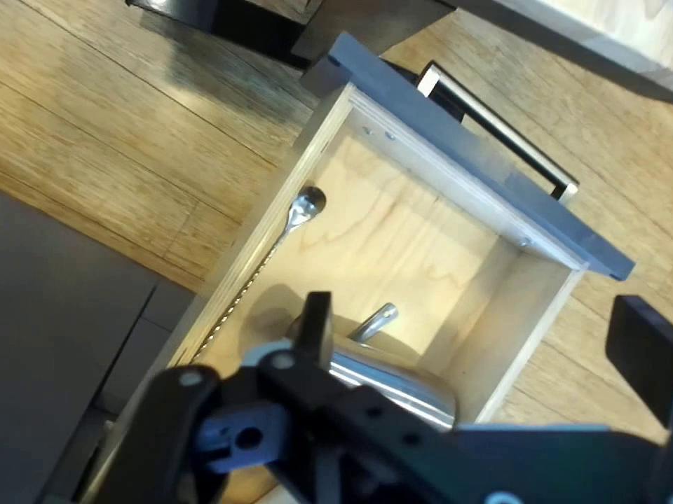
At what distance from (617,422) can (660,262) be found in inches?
17.83

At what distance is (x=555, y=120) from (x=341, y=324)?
969 mm

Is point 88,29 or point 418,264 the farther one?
point 88,29

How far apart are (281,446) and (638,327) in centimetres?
10.0

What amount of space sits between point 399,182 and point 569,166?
941 mm

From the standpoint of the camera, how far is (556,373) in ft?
4.227

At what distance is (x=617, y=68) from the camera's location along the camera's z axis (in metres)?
0.416

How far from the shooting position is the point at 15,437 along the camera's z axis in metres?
0.384

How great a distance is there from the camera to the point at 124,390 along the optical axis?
0.527 meters

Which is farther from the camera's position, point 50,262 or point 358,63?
point 50,262

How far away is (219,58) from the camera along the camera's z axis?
1003 mm

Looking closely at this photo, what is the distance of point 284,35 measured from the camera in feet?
2.897

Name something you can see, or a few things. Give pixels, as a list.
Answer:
- silver bar handle (502, 127)
- long twisted spoon (302, 208)

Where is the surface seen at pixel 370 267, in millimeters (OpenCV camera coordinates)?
(28, 12, 415)

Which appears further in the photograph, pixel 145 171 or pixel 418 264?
pixel 145 171

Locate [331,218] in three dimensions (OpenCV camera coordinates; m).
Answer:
(-0.004, -0.026, 0.403)

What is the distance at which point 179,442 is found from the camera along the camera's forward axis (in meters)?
0.091

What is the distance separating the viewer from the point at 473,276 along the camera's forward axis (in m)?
0.434
